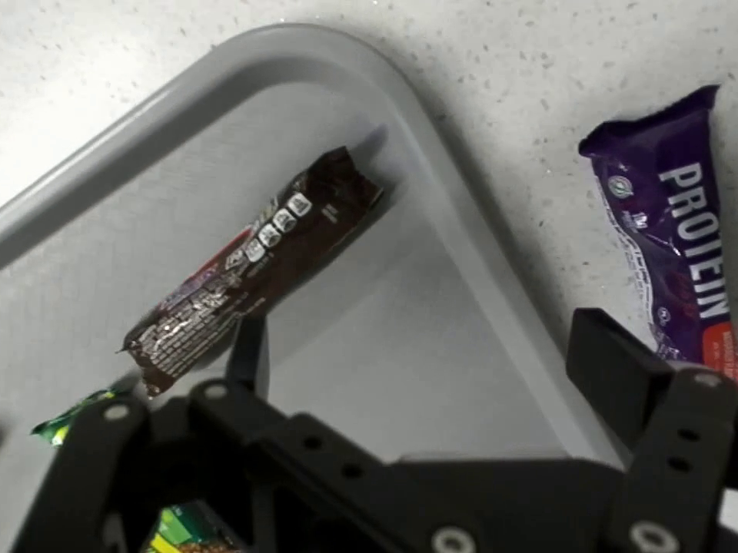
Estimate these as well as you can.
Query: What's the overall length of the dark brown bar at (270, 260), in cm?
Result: Roughly 13.2 cm.
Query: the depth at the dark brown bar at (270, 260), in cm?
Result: 22.0 cm, roughly.
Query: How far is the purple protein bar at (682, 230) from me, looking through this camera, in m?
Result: Somewhere near 0.208 m.
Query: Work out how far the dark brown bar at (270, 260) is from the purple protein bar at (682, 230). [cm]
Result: Somewhere around 15.4 cm.
